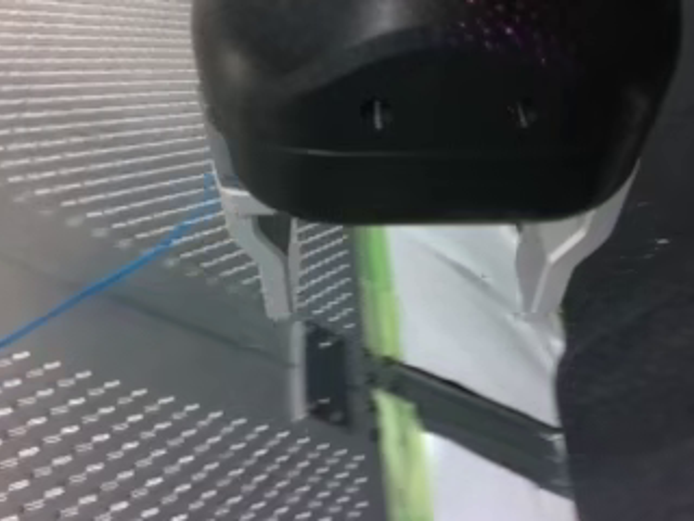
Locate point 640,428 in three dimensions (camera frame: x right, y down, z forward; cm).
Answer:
(33.9, 19.4, 75.1)

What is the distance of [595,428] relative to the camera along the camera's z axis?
792 mm

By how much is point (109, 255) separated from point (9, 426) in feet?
0.52

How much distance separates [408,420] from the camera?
61.4 cm

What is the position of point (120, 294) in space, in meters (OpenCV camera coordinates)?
(-0.167, 0.025, 0.488)

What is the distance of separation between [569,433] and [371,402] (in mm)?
340

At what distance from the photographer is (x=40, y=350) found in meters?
0.42

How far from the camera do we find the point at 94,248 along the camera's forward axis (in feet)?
1.63

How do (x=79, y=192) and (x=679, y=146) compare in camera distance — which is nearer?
(x=79, y=192)

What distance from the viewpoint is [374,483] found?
54.5cm

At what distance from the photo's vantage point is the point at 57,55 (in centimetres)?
60.3

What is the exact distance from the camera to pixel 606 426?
78.3 cm

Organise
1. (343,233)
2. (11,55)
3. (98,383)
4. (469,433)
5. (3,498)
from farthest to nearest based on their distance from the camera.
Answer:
(343,233) → (469,433) → (11,55) → (98,383) → (3,498)

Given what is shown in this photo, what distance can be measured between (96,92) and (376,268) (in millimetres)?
333

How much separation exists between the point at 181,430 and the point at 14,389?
0.11 metres

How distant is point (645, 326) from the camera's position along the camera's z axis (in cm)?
85.1

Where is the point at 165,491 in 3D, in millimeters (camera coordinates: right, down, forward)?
(-116, 148, 421)

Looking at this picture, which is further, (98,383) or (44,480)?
(98,383)

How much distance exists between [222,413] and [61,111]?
0.29 m

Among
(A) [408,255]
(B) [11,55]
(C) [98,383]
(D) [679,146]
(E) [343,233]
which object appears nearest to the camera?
(C) [98,383]

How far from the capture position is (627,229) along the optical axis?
3.147 ft

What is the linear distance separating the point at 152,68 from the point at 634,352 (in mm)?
665

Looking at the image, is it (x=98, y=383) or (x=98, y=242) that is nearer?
(x=98, y=383)
